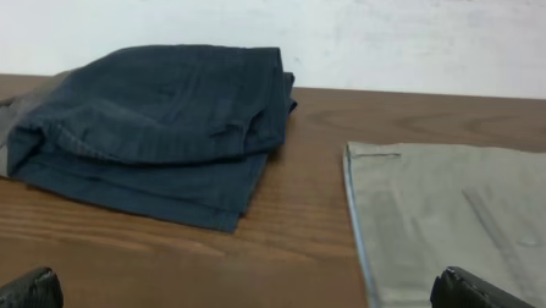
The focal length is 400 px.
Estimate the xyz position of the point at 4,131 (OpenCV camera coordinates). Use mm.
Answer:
(-288, -24, 404)

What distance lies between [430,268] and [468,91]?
37.6 centimetres

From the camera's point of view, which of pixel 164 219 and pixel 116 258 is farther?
pixel 164 219

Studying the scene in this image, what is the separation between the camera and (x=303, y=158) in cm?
44.4

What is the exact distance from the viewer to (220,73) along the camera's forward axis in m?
0.467

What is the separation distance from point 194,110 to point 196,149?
2.15 inches

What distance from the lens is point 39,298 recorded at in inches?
3.27

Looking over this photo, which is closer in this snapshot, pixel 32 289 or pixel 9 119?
pixel 32 289

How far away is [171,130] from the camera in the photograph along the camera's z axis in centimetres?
36.4

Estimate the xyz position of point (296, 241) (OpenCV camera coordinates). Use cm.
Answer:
(1.9, 7.3, 33.6)

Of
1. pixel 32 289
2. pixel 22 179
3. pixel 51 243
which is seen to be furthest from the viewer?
pixel 22 179

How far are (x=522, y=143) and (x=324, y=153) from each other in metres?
0.248

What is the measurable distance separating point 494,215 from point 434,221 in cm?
6.2

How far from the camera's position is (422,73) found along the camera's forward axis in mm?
589

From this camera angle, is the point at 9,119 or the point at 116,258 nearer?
the point at 116,258

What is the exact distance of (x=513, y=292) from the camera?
0.305 meters

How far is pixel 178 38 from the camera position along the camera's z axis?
0.564 meters

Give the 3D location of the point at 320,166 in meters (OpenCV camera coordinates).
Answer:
(0.050, 0.014, 0.432)

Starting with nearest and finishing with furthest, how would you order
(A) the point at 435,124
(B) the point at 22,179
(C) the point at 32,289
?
(C) the point at 32,289 < (B) the point at 22,179 < (A) the point at 435,124

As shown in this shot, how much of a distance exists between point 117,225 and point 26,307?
0.903 feet

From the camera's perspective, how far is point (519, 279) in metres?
0.316

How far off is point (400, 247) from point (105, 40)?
486 millimetres

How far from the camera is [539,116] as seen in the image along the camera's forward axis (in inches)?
22.04
